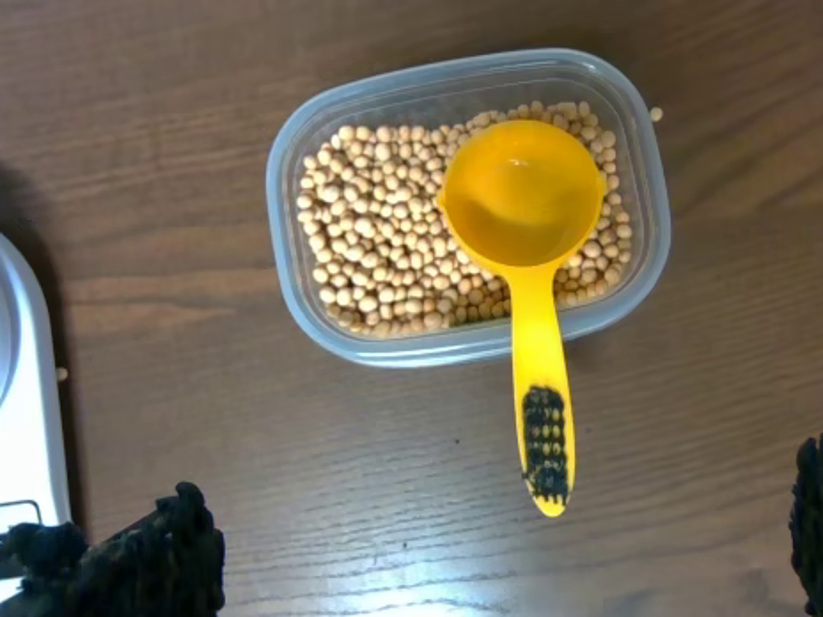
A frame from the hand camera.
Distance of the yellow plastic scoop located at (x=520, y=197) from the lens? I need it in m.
0.249m
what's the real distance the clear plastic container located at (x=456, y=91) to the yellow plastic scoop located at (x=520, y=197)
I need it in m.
0.053m
